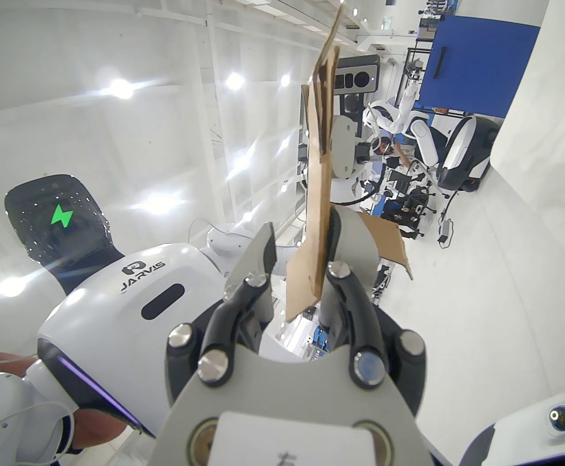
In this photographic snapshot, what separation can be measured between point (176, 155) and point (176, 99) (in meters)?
0.997

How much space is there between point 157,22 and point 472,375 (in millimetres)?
5416

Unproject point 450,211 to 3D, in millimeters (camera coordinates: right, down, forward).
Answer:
(1513, -121, 1946)

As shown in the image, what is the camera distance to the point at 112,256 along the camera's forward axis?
454 mm

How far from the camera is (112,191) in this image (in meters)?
3.299

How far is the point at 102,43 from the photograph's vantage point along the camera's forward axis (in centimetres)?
269.3

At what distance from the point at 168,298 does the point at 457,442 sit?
127.1 centimetres

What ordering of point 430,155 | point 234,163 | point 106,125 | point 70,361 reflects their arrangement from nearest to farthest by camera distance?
point 70,361 < point 430,155 < point 106,125 < point 234,163

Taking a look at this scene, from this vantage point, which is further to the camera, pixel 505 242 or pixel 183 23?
pixel 183 23

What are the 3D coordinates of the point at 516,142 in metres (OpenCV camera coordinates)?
(0.415, -0.148, 0.360)

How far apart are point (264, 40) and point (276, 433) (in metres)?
6.267

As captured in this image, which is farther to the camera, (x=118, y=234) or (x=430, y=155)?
(x=118, y=234)

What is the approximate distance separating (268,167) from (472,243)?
5007 mm

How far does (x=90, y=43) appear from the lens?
2.589 m

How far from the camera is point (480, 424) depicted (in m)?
0.708

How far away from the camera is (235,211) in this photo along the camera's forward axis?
532.9 centimetres

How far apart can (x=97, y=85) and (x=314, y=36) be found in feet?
18.074

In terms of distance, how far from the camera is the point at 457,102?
1.057 meters

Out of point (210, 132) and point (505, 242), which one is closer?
point (505, 242)

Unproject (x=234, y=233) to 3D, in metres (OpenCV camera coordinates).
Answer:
(-0.140, 0.025, 0.557)

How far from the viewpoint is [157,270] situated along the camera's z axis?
344mm

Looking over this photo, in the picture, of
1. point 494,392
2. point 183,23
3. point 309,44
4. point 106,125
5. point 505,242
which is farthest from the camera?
point 309,44

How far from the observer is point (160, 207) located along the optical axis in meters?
3.911
